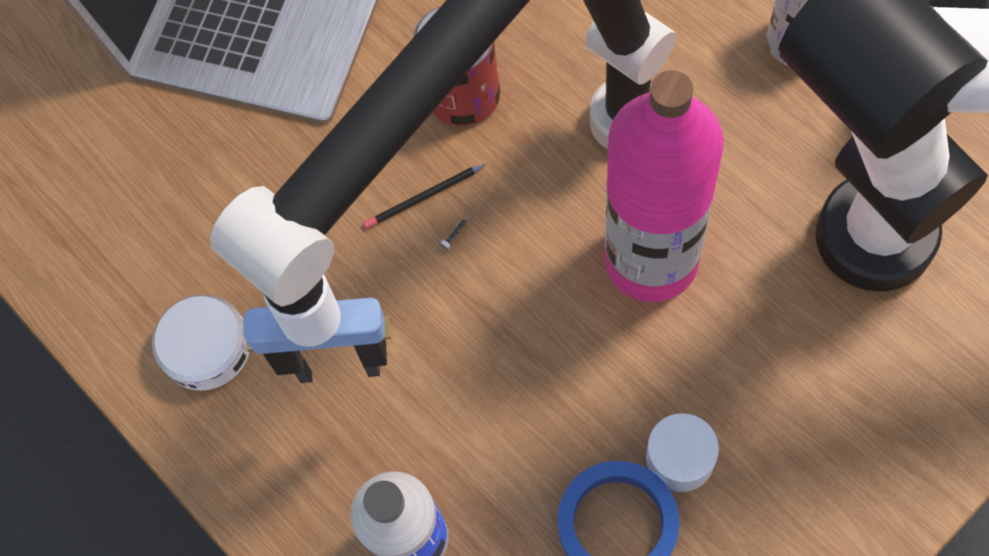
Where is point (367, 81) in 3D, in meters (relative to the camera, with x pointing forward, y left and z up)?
(1.273, 0.128, 0.198)

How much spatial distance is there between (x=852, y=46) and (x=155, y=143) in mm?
764

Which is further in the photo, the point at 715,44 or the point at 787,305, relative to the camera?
the point at 715,44

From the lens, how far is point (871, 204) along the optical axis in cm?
105.0

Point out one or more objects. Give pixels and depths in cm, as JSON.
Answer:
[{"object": "bolt", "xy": [452, 236], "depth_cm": 119.4}]

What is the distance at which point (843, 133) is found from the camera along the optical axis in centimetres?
121.4

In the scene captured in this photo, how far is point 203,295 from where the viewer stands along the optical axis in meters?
1.161

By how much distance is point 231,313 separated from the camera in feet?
3.775

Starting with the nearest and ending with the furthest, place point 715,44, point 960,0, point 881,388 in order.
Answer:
point 960,0, point 881,388, point 715,44

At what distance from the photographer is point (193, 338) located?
1144 millimetres

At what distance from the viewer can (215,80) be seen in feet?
4.173

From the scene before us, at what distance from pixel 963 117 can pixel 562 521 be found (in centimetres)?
55.2

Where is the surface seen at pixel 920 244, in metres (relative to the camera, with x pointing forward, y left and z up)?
(1.129, -0.381, 0.030)

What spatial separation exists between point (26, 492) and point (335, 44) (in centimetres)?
87.9

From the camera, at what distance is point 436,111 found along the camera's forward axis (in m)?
1.231

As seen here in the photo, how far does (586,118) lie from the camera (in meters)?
1.239

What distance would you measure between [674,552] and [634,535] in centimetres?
3.7

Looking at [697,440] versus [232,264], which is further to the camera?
[697,440]
